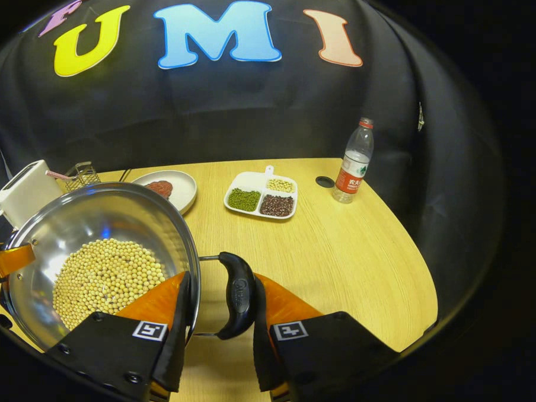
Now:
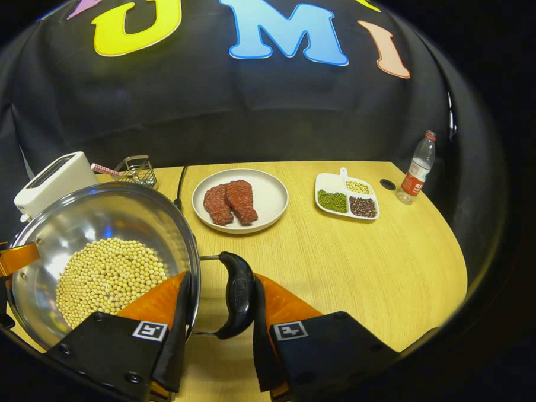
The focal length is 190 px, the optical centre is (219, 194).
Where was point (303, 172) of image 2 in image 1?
[230, 171]
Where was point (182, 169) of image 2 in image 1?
[123, 172]
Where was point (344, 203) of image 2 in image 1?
[256, 201]
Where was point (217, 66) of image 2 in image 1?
[150, 77]
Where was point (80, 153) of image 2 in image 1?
[41, 161]
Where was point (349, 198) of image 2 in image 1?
[264, 197]
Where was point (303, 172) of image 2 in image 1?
[230, 172]
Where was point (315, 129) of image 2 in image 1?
[246, 129]
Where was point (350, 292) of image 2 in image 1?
hidden
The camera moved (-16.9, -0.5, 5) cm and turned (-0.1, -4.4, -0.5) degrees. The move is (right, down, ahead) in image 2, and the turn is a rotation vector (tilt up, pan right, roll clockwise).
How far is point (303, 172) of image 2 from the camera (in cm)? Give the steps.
Match in image 1: (230, 172)
Lens distortion: too large to triangulate
Estimated depth: about 51.2 cm
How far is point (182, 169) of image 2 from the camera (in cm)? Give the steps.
Match in image 1: (123, 172)
Lens distortion: too large to triangulate
Estimated depth: about 58.6 cm
